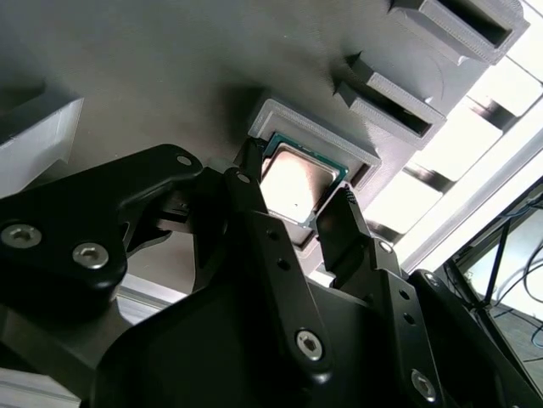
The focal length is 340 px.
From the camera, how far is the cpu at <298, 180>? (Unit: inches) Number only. 5.9
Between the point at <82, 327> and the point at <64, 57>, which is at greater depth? point at <64, 57>
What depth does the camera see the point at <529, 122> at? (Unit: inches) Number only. 6.2
